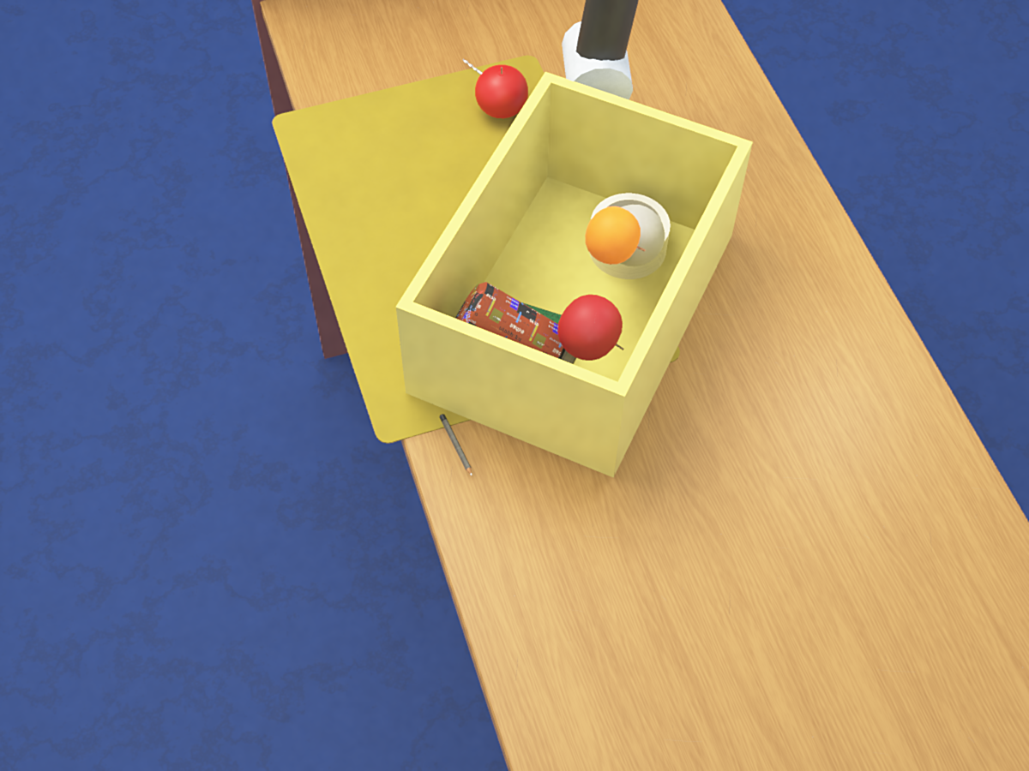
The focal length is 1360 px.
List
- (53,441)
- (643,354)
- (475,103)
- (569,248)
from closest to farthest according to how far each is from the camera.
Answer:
(643,354)
(569,248)
(475,103)
(53,441)

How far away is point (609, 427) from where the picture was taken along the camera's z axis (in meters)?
1.430

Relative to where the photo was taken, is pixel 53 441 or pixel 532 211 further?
pixel 53 441

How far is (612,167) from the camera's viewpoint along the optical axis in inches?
65.95

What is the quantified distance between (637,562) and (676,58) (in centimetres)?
76.4

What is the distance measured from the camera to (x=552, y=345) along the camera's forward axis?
4.852 feet

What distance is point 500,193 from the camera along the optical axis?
158.0 cm

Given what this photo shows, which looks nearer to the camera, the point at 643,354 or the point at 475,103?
the point at 643,354

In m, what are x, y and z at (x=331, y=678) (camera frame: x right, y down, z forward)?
(-0.314, 0.504, 2.334)

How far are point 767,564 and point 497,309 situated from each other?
1.309 feet

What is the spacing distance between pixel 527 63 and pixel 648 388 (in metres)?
0.578

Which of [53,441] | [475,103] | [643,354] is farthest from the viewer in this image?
[53,441]

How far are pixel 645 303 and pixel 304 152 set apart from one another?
494 mm

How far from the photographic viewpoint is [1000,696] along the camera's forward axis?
1382mm

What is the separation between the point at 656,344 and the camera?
4.729 ft

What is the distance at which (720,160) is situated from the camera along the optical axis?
5.193 ft

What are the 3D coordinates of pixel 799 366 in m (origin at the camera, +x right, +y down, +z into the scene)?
(0.335, -0.023, 1.597)

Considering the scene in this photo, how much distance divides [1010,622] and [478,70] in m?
0.977

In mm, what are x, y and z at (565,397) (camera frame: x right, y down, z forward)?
(53, 12, 1421)

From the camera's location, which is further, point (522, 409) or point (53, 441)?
point (53, 441)

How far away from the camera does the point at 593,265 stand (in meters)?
1.668

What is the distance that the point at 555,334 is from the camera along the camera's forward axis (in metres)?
1.485

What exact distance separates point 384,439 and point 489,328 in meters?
0.187
